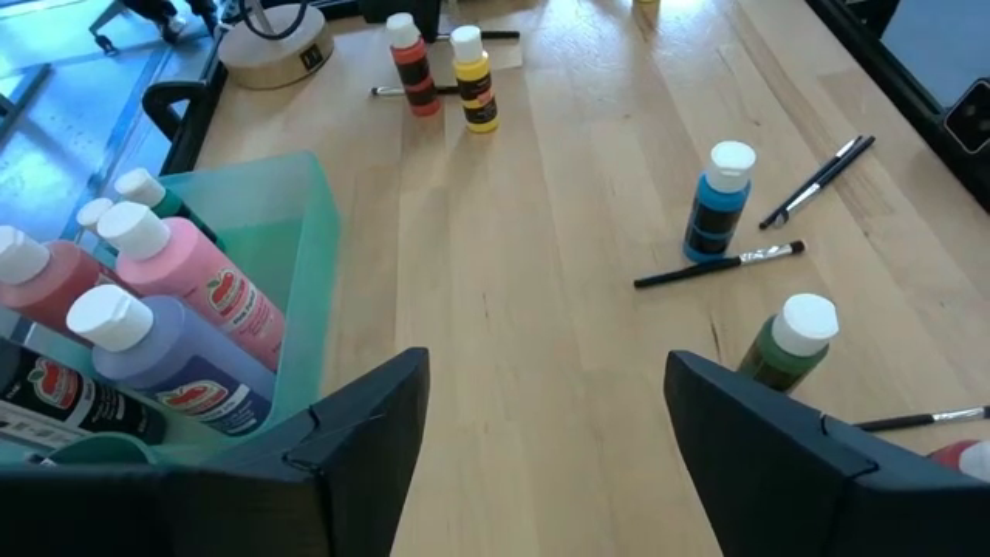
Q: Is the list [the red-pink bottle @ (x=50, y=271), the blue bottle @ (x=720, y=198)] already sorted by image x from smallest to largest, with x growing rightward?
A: yes
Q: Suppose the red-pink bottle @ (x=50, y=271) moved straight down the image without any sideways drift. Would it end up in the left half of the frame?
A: yes
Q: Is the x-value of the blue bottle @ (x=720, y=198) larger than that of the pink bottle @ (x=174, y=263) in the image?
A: yes
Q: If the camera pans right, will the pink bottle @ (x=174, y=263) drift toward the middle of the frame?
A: no
